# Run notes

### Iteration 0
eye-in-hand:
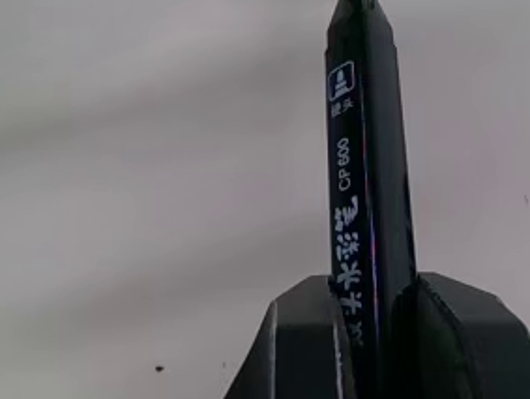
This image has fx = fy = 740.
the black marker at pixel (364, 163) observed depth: 0.100 meters
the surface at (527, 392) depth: 0.066 meters
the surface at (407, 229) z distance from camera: 0.098 meters
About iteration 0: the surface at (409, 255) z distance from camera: 0.095 meters

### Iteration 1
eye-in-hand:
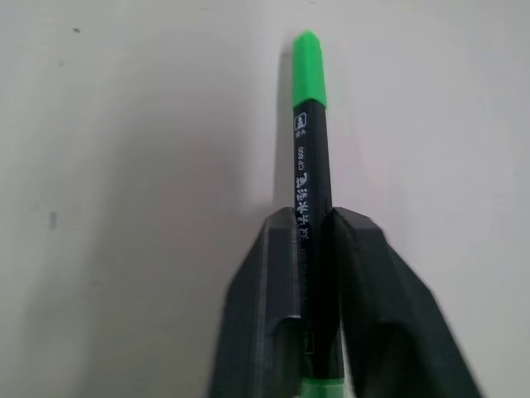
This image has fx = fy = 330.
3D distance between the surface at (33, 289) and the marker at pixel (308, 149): 0.097 meters
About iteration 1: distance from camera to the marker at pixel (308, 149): 0.102 meters
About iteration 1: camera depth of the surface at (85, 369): 0.095 meters
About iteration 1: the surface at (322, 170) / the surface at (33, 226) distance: 0.096 meters
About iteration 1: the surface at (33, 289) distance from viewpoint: 0.101 meters
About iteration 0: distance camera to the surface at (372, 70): 0.108 meters
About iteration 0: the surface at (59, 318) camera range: 0.178 meters
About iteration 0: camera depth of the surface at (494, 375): 0.067 meters
